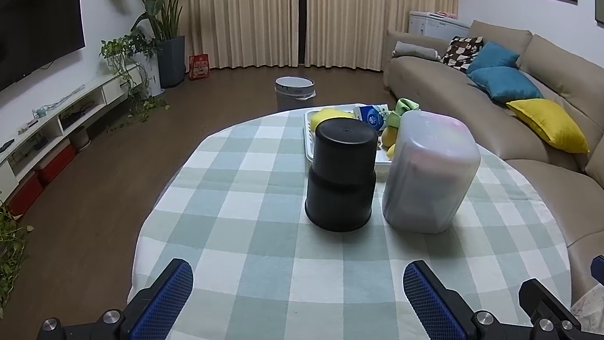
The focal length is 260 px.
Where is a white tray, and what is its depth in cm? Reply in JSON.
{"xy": [382, 162], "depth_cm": 36.4}
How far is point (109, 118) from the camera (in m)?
1.812
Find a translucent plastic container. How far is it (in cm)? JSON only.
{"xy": [436, 162], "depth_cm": 22.7}
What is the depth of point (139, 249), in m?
0.273
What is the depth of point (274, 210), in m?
0.332
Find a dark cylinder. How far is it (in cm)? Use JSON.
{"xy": [341, 176], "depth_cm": 26.5}
